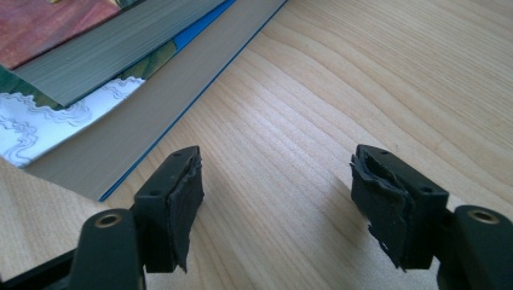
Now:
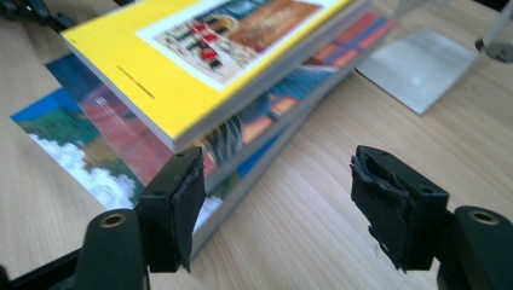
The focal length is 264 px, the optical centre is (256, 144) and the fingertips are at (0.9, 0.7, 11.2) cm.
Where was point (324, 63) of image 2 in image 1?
out of view
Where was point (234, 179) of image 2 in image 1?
[164, 51]
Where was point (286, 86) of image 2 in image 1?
out of view
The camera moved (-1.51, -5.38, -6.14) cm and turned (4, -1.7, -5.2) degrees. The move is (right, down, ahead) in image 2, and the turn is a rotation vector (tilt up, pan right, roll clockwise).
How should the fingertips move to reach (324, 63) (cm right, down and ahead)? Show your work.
Match in image 1: out of view, so can't triangulate
Estimated depth ≈ 20.0 cm
Right of the camera = (x − centre x) × depth ÷ focal length = (324 − 256) × 20.0 ÷ 264 = 5.2 cm
Down from the camera = (y − centre y) × depth ÷ focal length = (63 − 144) × 20.0 ÷ 264 = -6.1 cm
From the fingertips = (right, down, depth) − fingertips = (5.2, -6.1, 20.0) − (0.9, 0.7, 11.2) = (4.3, -6.8, 8.8) cm
Between the fingers? no
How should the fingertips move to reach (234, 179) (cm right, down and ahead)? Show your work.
Match in image 1: (164, 51)
Lens distortion: small
With the camera's turn undone = (164, 51) rotated by (-4, 1.7, 5.2) degrees = (182, 65)
Disparity in y = 65 − 179 = -114 px
Pixels from centre = 65 − 144 = -79 px
Depth = (focal length × move down − pixels from centre × move ahead) ÷ disparity = (264 × (-5.38) − (-79) × (-6.14)) ÷ (-114) = (-1420.32 − 485.06) ÷ (-114) = -1905.38 ÷ (-114) = 16.7 cm
Right of the camera = (x − centre x) × depth ÷ focal length = (234 − 256) × 16.7 ÷ 264 = -1.4 cm
Down from the camera = (y − centre y) × depth ÷ focal length = (179 − 144) × 16.7 ÷ 264 = 2.2 cm
From the fingertips = (right, down, depth) − fingertips = (-1.4, 2.2, 16.7) − (0.9, 0.7, 11.2) = (-2.3, 1.5, 5.5) cm
Between the fingers? no
